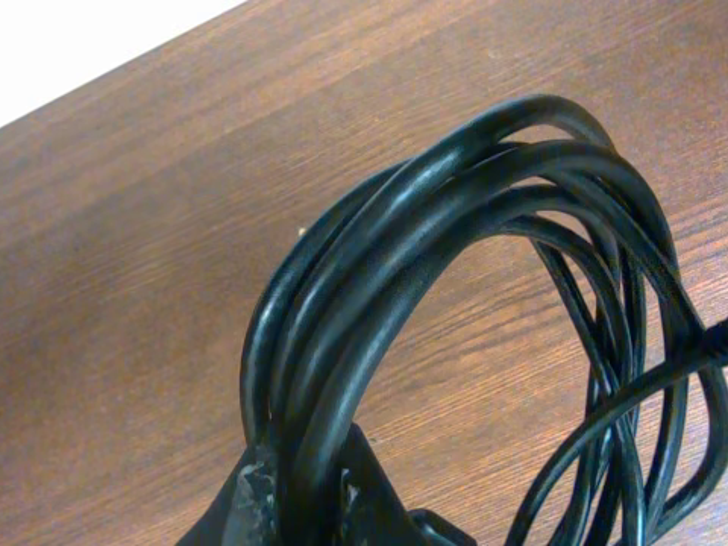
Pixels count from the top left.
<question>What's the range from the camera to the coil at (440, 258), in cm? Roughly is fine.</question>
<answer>9 cm</answer>
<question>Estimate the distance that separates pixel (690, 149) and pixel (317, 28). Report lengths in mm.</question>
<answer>330 mm</answer>
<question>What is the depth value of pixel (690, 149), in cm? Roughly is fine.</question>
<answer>38 cm</answer>
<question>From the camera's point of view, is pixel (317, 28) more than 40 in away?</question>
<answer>no</answer>
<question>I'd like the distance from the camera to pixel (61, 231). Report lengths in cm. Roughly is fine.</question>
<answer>43 cm</answer>
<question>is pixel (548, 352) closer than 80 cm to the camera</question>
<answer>yes</answer>
